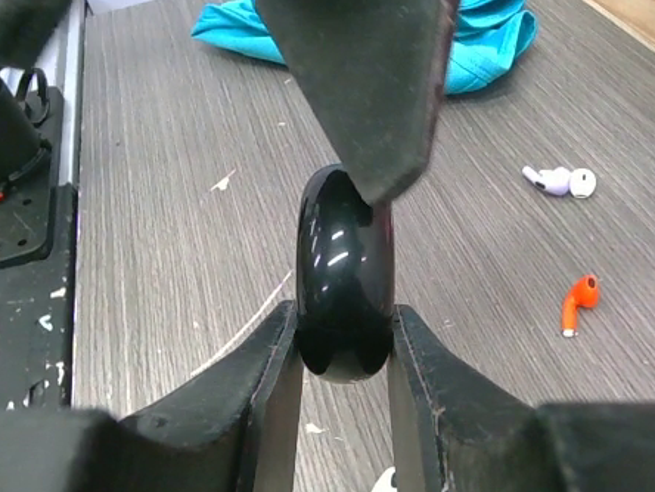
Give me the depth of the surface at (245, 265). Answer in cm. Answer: 34.2 centimetres
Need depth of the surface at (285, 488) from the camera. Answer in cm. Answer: 11.0 centimetres
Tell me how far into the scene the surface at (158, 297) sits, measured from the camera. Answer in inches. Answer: 13.3 inches
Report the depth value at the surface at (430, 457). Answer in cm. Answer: 6.4 centimetres
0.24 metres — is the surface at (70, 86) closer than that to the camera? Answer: No
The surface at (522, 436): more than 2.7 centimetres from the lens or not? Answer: Yes
